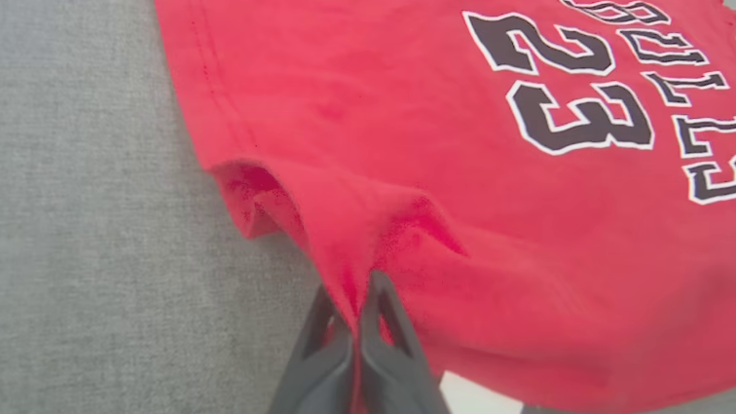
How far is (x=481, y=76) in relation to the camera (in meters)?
0.218

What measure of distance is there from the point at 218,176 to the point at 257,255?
0.090ft

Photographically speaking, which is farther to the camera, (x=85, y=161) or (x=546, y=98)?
(x=546, y=98)

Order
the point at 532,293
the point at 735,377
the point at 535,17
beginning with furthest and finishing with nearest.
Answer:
the point at 535,17 > the point at 735,377 > the point at 532,293

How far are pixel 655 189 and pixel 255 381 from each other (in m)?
0.187

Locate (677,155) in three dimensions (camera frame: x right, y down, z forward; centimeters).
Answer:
(14.8, -2.5, 22.8)

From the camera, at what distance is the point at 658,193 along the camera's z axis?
0.686 ft

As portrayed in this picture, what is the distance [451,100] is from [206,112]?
0.097 m

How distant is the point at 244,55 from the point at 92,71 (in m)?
0.053

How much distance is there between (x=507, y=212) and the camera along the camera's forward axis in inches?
7.01

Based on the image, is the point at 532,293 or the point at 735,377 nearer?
the point at 532,293

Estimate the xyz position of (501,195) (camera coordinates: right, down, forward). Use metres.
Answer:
(0.051, -0.004, 0.182)

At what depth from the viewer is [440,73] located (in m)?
0.209

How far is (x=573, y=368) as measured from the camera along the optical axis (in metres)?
0.148

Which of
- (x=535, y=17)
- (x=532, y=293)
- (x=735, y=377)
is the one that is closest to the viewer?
(x=532, y=293)

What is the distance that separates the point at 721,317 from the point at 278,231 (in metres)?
0.181

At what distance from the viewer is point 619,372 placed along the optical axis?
0.510ft

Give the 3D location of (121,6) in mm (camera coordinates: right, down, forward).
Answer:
(-95, -77, 189)

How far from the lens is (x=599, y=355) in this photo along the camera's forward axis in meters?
0.149

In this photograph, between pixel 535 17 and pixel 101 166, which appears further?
pixel 535 17

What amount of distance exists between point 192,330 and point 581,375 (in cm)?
12.1

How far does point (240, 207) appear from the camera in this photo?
0.146 metres

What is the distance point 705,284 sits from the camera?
18.5 centimetres
